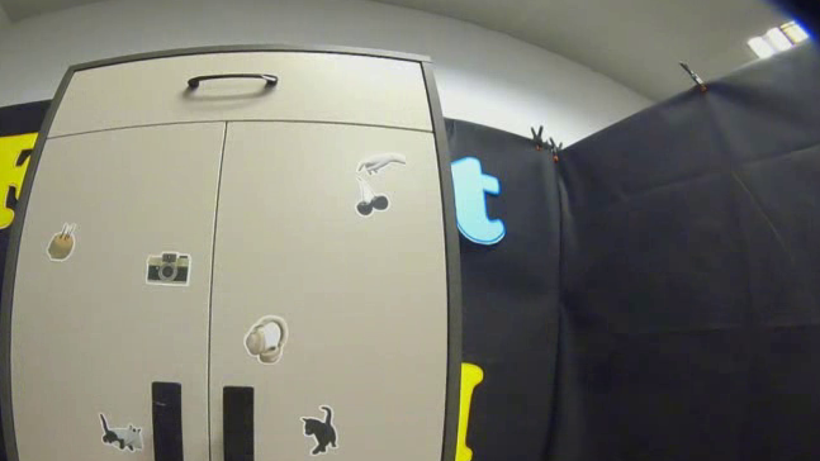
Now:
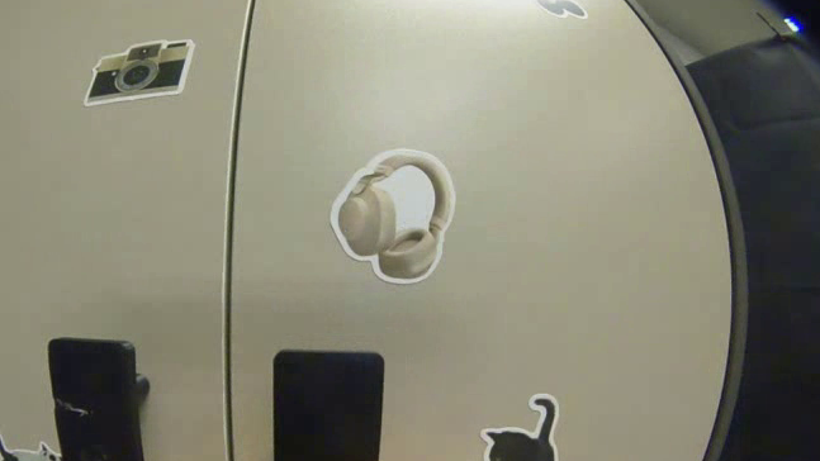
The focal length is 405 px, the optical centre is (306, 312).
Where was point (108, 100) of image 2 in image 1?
[156, 283]
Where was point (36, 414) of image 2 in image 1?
[128, 412]
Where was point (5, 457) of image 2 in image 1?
[107, 433]
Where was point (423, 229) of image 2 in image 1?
[275, 346]
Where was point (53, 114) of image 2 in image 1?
[129, 283]
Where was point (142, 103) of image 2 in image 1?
[172, 288]
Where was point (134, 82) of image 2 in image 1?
[167, 276]
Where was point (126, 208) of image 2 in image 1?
[170, 334]
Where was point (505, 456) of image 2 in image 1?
[311, 429]
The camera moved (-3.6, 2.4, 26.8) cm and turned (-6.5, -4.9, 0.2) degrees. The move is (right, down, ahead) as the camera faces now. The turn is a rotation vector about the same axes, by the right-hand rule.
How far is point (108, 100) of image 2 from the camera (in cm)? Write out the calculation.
In image 1: (156, 283)
Lens distortion: too large to triangulate
Depth by eye: about 13.6 cm
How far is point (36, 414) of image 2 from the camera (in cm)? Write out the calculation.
In image 1: (128, 412)
Lens distortion: too large to triangulate
Depth by eye: about 13.9 cm
